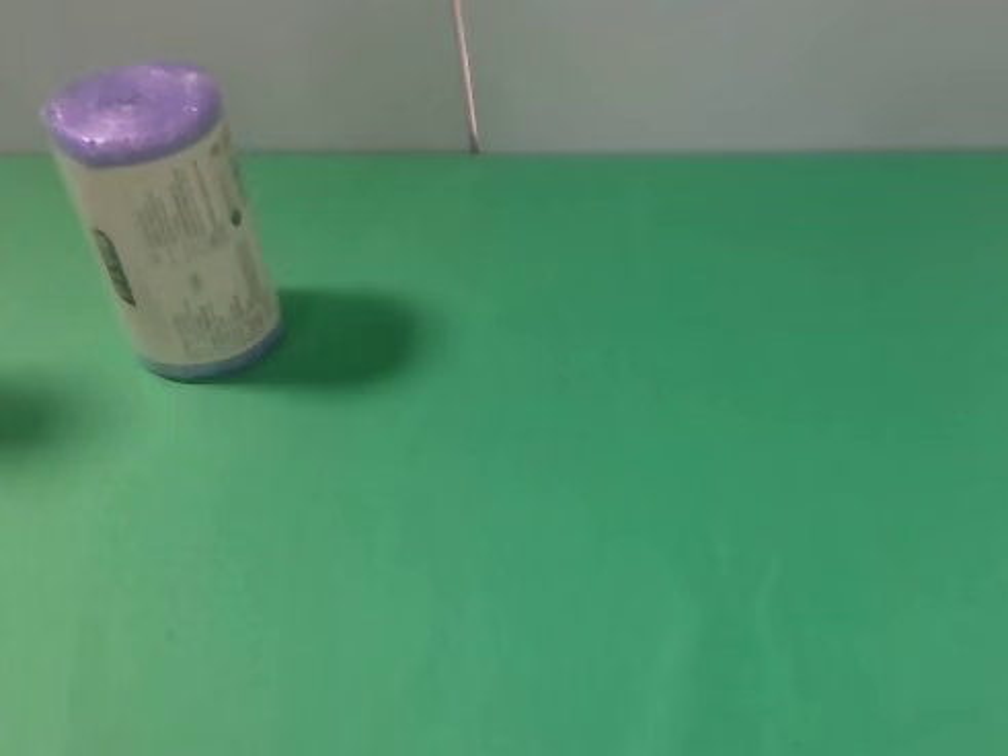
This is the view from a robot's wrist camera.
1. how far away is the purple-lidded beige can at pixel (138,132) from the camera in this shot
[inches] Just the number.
17.1
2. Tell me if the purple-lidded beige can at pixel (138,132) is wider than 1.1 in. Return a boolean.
true
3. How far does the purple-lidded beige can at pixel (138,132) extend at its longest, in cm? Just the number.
11.7
